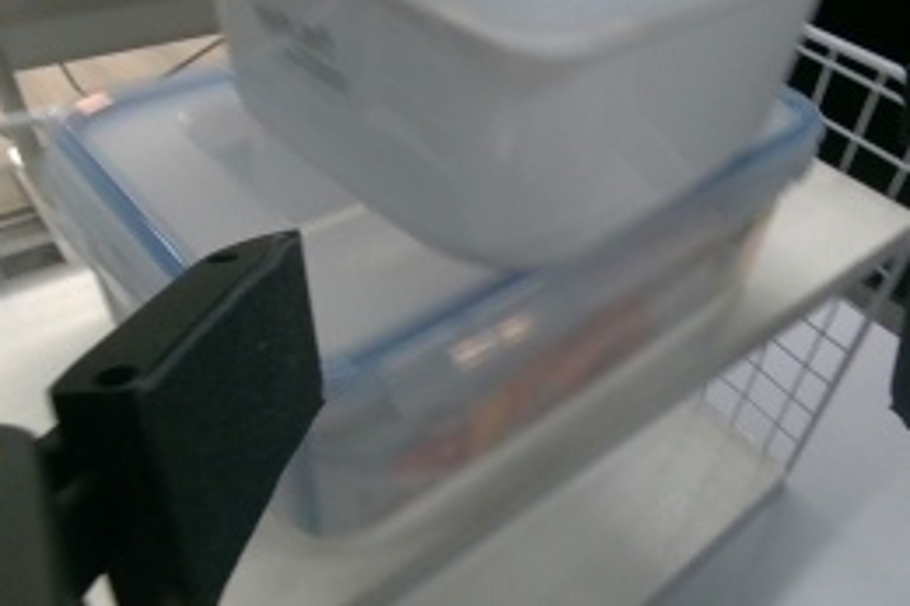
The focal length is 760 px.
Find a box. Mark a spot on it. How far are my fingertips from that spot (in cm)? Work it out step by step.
Where the fingertips would meet: pixel (625, 341), depth ≈ 11.2 cm
Box: pixel (512, 40), depth ≈ 12.9 cm
Forward = object depth - fingertip depth = 12.9 - 11.2 = 1.7 cm
Right of the fingertips ≈ -1.8 cm
Down from the fingertips ≈ -5.0 cm
Straight-line distance = √(forward² + right² + down²) = √(1.7² + (-1.8)² + (-5.0)²) = 5.6 cm
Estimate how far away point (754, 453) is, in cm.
45.5
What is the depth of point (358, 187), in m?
0.17
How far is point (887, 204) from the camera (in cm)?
33.3
